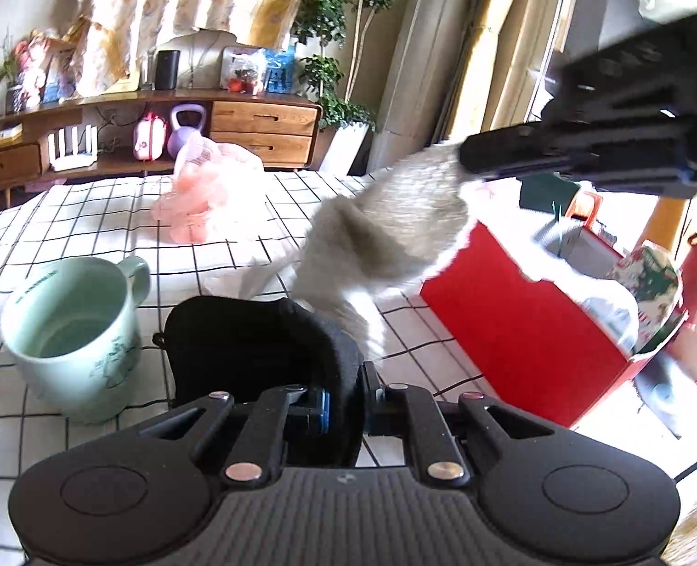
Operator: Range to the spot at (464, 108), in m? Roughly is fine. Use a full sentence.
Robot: The camera is separated from the spot at (464, 108) by 1.4 m.
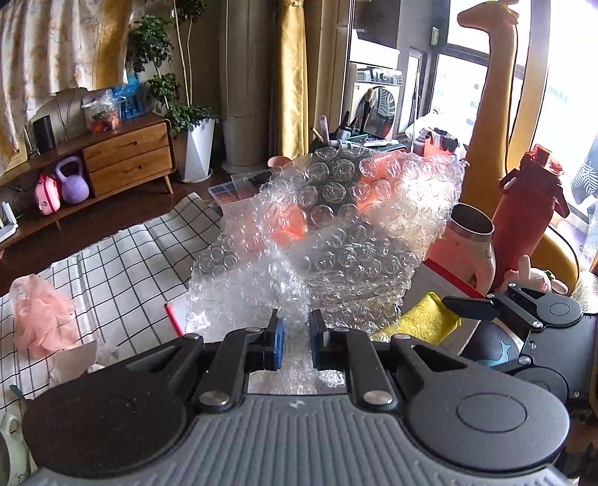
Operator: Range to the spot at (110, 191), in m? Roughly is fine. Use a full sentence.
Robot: The camera is separated from the spot at (110, 191) by 1.3 m.
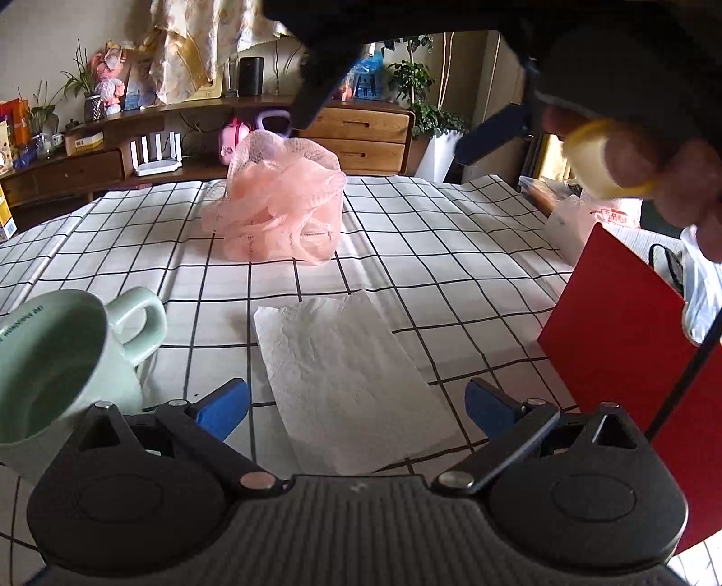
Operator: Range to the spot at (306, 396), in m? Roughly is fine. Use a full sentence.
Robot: The camera is separated from the spot at (306, 396) by 0.2 m.
